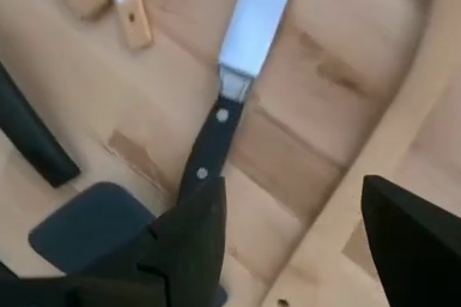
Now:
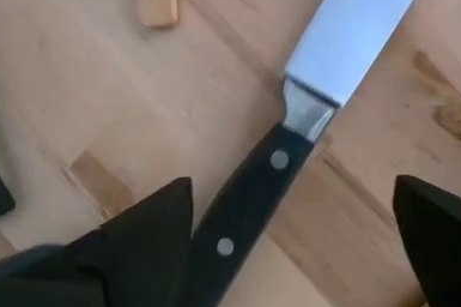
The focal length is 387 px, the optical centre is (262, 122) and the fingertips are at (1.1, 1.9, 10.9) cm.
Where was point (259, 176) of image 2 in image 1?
[213, 127]
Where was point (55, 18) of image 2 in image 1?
[80, 53]
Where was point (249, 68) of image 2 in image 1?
[200, 63]
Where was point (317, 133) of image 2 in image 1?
[243, 96]
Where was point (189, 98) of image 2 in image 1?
[169, 88]
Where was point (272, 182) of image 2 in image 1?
[224, 130]
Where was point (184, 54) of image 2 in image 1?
[161, 61]
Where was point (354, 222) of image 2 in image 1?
[282, 147]
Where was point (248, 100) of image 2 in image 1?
[202, 82]
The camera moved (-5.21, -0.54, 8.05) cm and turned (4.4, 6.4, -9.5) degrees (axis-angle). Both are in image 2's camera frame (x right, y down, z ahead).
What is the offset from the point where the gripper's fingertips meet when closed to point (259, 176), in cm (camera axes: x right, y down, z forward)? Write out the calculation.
In image 1: (213, 127)
Lens distortion: small
Without the rotation = (213, 127) rotated by (-4.4, -6.4, 9.5) degrees = (166, 145)
Disparity in x = 166 - 259 = -93 px
Pixels from centre = 166 - 262 = -96 px
Depth = (focal length · move right - pixels from centre · move ahead) / disparity = (387 · (-5.21) - (-96) · 8.05) / (-93) = (-2016.27 - (-772.8)) / (-93) = -1243.47 / (-93) = 13.4 cm
Right of the camera = (x - centre x) · depth / focal length = (259 - 262) · 13.4 / 387 = -0.1 cm
Down from the camera = (y - centre y) · depth / focal length = (176 - 122) · 13.4 / 387 = 1.9 cm
From the fingertips = (right, down, depth) - fingertips = (-0.1, 1.9, 13.4) - (1.1, 1.9, 10.9) = (-1.2, 0.0, 2.5) cm
Is that point where the fingertips would close? no
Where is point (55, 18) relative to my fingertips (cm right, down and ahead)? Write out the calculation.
In image 1: (80, 53)
Lens distortion: small
Without the rotation = (80, 53) rotated by (-4.4, -6.4, 9.5) degrees = (40, 46)
Disparity in y = 46 - 18 = 28 px
Pixels from centre = 46 - 122 = -76 px
Depth = (focal length · move down - pixels from centre · move ahead) / disparity = (387 · (-0.54) - (-76) · 8.05) / 28 = (-208.98 - (-611.8)) / 28 = 402.82 / 28 = 14.4 cm
Right of the camera = (x - centre x) · depth / focal length = (55 - 262) · 14.4 / 387 = -7.7 cm
Down from the camera = (y - centre y) · depth / focal length = (18 - 122) · 14.4 / 387 = -3.9 cm
From the fingertips = (right, down, depth) - fingertips = (-7.7, -3.9, 14.4) - (1.1, 1.9, 10.9) = (-8.8, -5.8, 3.5) cm
Is that point where the fingertips would close? no
